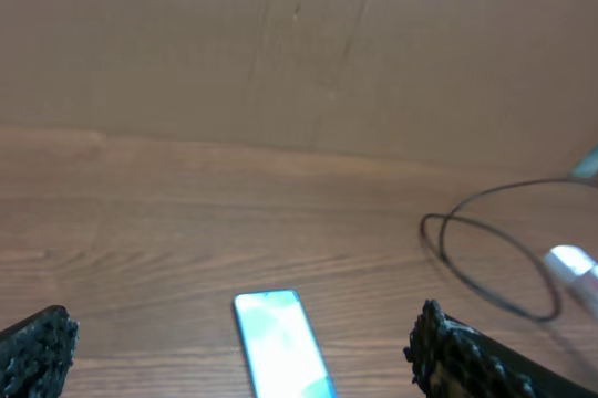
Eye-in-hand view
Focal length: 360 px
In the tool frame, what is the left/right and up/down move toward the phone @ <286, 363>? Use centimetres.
Move the gripper 3.7 cm to the right and 22.6 cm down.

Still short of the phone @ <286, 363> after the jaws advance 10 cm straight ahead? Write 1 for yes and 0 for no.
1

